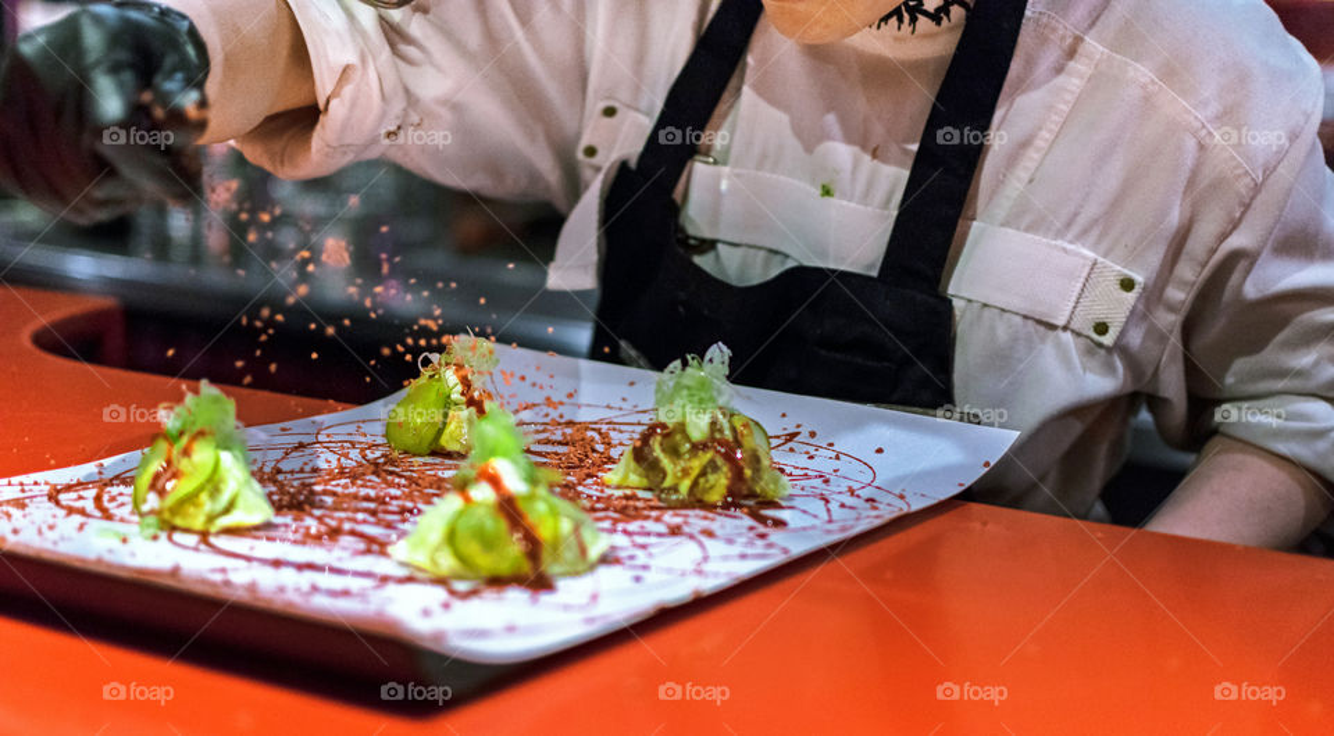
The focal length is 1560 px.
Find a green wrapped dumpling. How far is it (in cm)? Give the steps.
Pixel: (500, 520)
Edge pixels: (425, 511), (606, 542)
Apparent size = √((606 − 425)² + (542 − 511)²) = 184 px
Real size ≈ 6.2 cm
Distance from the camera = focal length × real size / apparent size = 1560 × 6.2 / 184 = 52.6 cm
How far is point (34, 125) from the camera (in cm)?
63.3
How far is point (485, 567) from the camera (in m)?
0.52
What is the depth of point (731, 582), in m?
0.54
